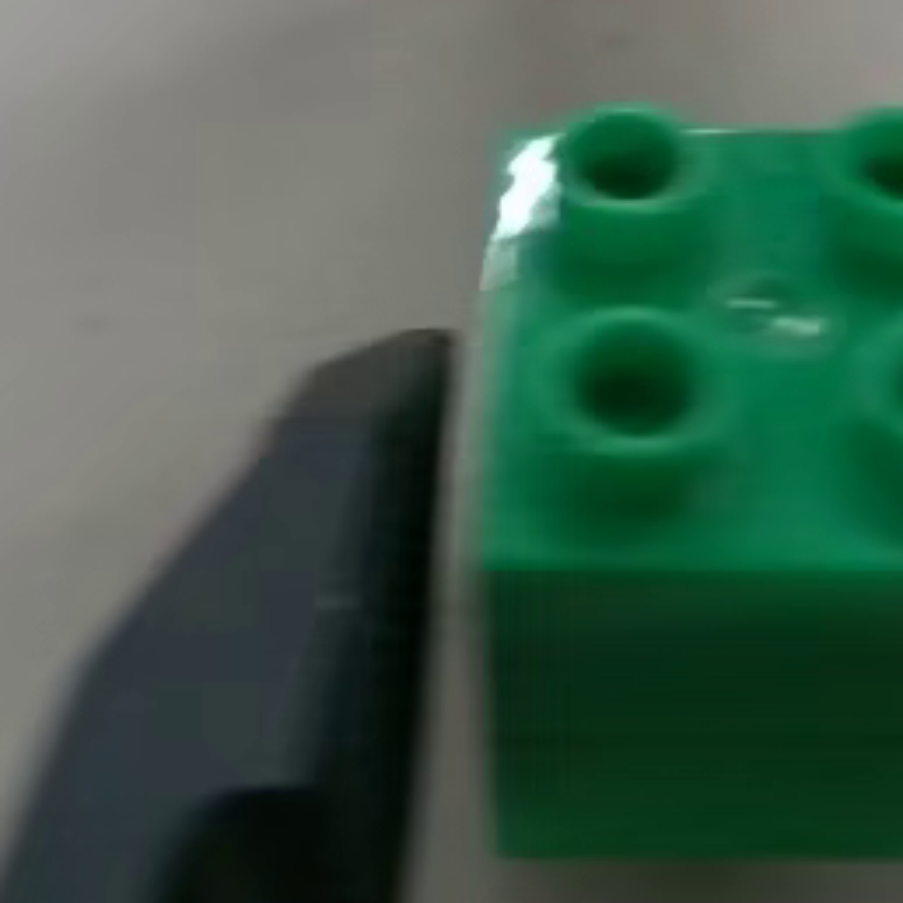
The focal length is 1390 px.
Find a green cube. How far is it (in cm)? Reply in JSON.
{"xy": [810, 544], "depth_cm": 6.9}
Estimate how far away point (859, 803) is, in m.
0.083
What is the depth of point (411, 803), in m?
0.077
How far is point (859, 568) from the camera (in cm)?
6.8
